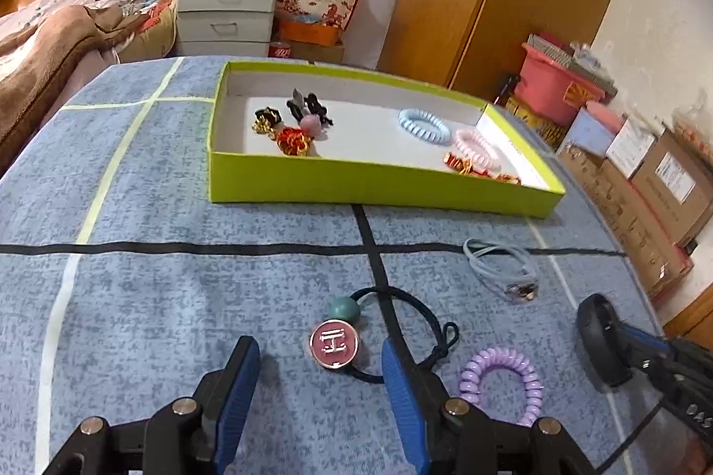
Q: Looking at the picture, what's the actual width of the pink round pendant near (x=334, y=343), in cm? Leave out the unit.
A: 2.0
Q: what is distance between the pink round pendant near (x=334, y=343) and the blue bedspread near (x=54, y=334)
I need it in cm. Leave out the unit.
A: 12.4
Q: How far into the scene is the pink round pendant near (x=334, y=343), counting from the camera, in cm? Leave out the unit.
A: 12.7
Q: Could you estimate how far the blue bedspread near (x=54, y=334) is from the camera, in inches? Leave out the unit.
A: 4.1
